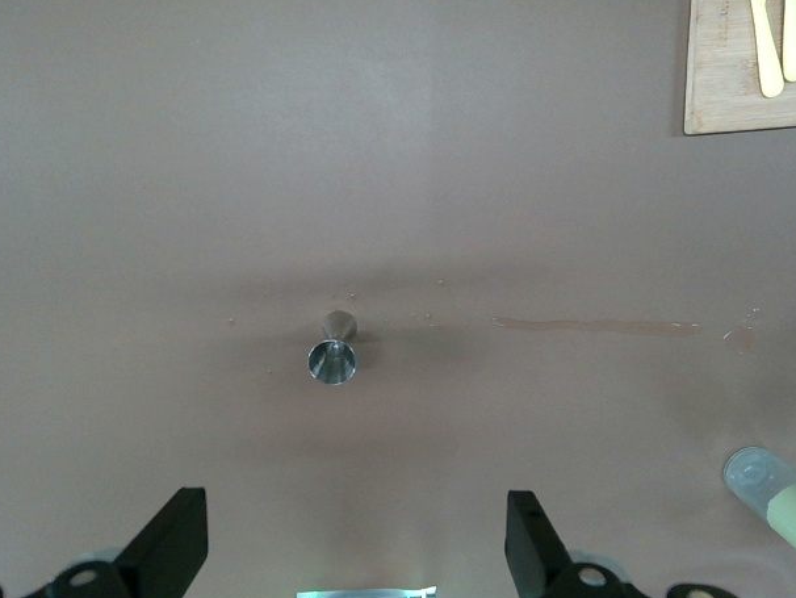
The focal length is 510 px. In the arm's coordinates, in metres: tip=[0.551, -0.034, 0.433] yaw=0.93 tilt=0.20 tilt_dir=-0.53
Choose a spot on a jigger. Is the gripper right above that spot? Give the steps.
Jigger: at (334, 354)
Where the gripper would land: (373, 249)
Error right in the image: about -0.041 m
Error up in the image: about -0.085 m
Image right, in the arm's axes = (cos(yaw), sin(yaw)) = (cos(0.93), sin(0.93)) = (0.598, 0.802)
Image up, in the arm's axes = (-sin(yaw), cos(yaw)) = (-0.802, 0.598)
Move = error right * image right + error up * image up = -0.041 * (0.598, 0.802) + (-0.085) * (-0.802, 0.598) = (0.044, -0.084) m
Goal = tip + move = (0.551, -0.034) + (0.044, -0.084) = (0.595, -0.118) m
Length of the move = sqrt(0.044^2 + (-0.084)^2) = 0.095 m
Lined up (within 0.02 m)? 0.095 >= 0.02, so no
